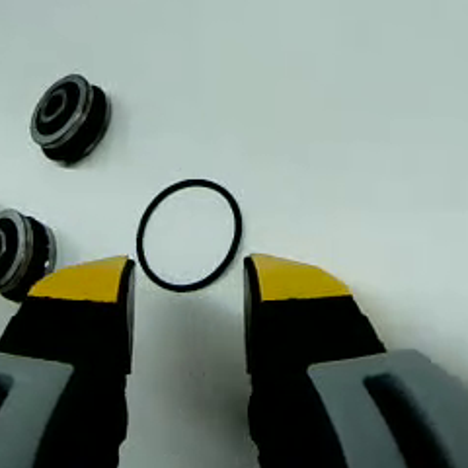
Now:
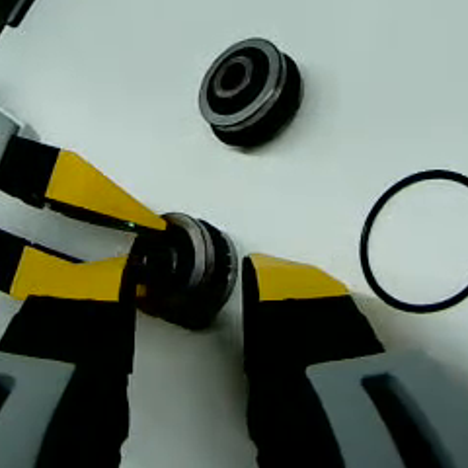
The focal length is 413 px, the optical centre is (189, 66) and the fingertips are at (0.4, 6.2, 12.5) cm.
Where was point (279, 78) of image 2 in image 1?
[85, 105]
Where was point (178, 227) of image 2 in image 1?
[10, 222]
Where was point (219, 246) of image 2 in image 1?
[39, 239]
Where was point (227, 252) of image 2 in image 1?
[46, 244]
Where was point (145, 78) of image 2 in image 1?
[2, 106]
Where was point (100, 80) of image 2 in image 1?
out of view
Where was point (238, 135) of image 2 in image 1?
[57, 151]
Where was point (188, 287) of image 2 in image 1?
[9, 274]
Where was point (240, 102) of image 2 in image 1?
[57, 125]
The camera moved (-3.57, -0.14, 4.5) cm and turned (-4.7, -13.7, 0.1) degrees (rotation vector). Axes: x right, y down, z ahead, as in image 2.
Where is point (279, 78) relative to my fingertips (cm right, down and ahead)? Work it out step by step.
In image 1: (85, 105)
Lens distortion: small
Corrected for the turn = (85, 105) rotated by (4.7, 13.7, -0.1) degrees = (186, 70)
Disparity in x = 186 − 279 = -93 px
Pixels from centre = 186 − 189 = -3 px
Depth = (focal length × move right − pixels from centre × move ahead) / disparity = (413 × (-3.57) − (-3) × 4.5) / (-93) = (-1474.41 − (-13.5)) / (-93) = -1460.91 / (-93) = 15.7 cm
Right of the camera = (x − centre x) × depth / focal length = (279 − 189) × 15.7 / 413 = 3.4 cm
Down from the camera = (y − centre y) × depth / focal length = (78 − 66) × 15.7 / 413 = 0.5 cm
From the fingertips = (right, down, depth) − fingertips = (3.4, 0.5, 15.7) − (0.4, 6.2, 12.5) = (3.0, -5.7, 3.2) cm
Between the fingers? no
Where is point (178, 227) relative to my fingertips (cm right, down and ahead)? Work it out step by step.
In image 1: (10, 222)
Lens distortion: too large to triangulate
Depth ≈ 14.0 cm
Right of the camera ≈ -0.4 cm
Down from the camera ≈ 5.7 cm
From the fingertips = (right, down, depth) − fingertips = (-0.4, 5.7, 14.0) − (0.4, 6.2, 12.5) = (-0.8, -0.5, 1.5) cm
Between the fingers? maybe
